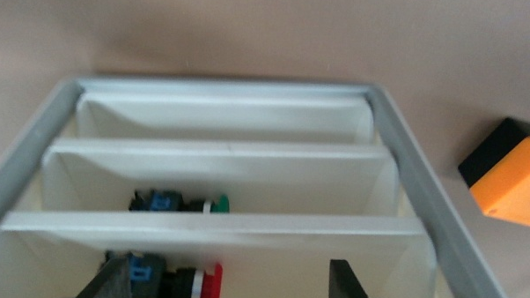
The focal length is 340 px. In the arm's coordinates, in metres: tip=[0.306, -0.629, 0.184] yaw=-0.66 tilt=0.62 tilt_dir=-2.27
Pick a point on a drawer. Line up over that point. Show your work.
Drawer: pixel (230, 230)
Going straight down, the gripper lands at: (243, 88)
Gap right in the picture ≈ -0.002 m
Gap up in the picture ≈ -0.013 m
Picture right, in the arm's axes = (cos(yaw), sin(yaw)) = (cos(-0.66), sin(-0.66)) = (0.790, -0.613)
Picture up, in the arm's axes = (-sin(yaw), cos(yaw)) = (0.613, 0.790)
Move = gap right · picture right + gap up · picture up = -0.002 · (0.790, -0.613) + (-0.013) · (0.613, 0.790) = (-0.010, -0.009) m
New position = tip + move = (0.306, -0.629) + (-0.010, -0.009) = (0.296, -0.638) m
Distance to move = √((-0.010)² + (-0.009)²) = 0.013 m
Already lined up (within 0.02 m)? 0.013 < 0.02, so yes
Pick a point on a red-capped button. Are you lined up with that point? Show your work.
Red-capped button: pixel (182, 290)
Going straight down, the gripper lands at: (243, 88)
Gap right in the picture ≈ -0.033 m
Gap up in the picture ≈ -0.050 m
Picture right, in the arm's axes = (cos(yaw), sin(yaw)) = (cos(-0.66), sin(-0.66)) = (0.790, -0.613)
Picture up, in the arm's axes = (-sin(yaw), cos(yaw)) = (0.613, 0.790)
Move = gap right · picture right + gap up · picture up = -0.033 · (0.790, -0.613) + (-0.050) · (0.613, 0.790) = (-0.057, -0.019) m
New position = tip + move = (0.306, -0.629) + (-0.057, -0.019) = (0.249, -0.648) m
Distance to move = √((-0.057)² + (-0.019)²) = 0.060 m
Lined up (within 0.02 m)? 0.060 ≥ 0.02, so no
